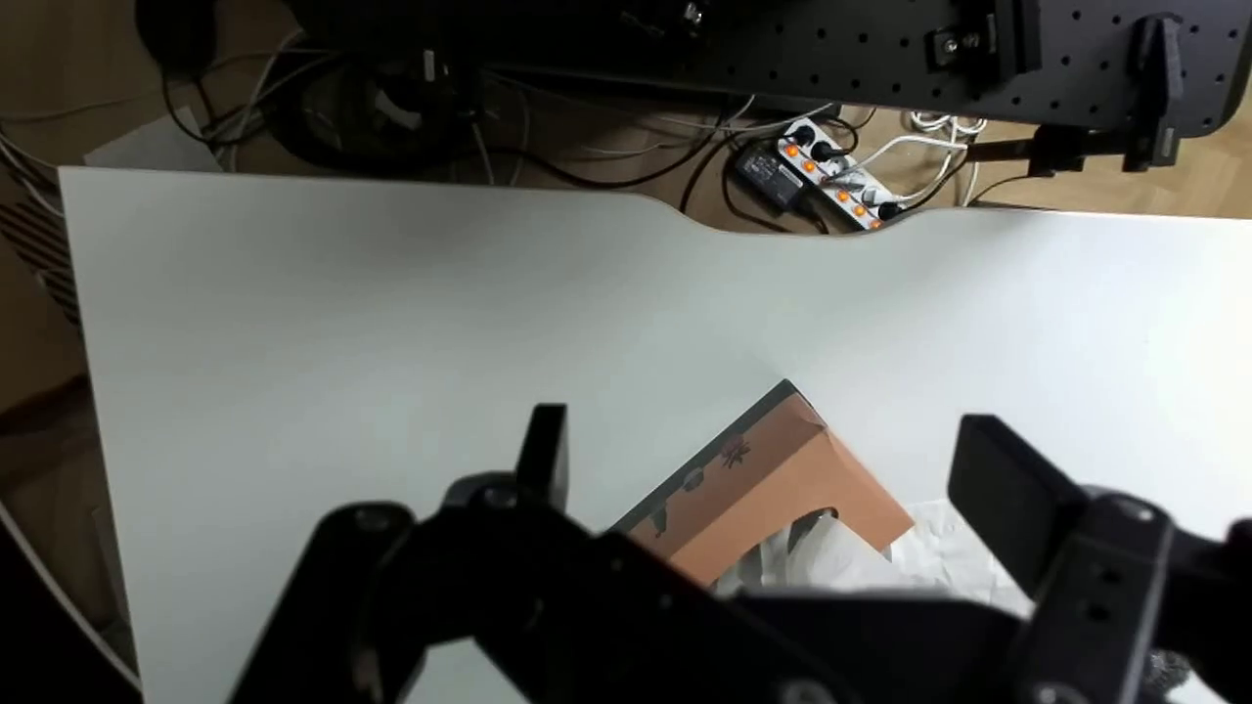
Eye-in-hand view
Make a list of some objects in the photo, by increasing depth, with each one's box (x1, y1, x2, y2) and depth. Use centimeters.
1. orange cardboard box: [614, 379, 913, 585]; 55.4 cm
2. white tissue paper: [714, 500, 1032, 617]; 71.9 cm
3. black power adapter: [733, 143, 809, 217]; 151.6 cm
4. white power strip: [777, 118, 895, 230]; 151.7 cm

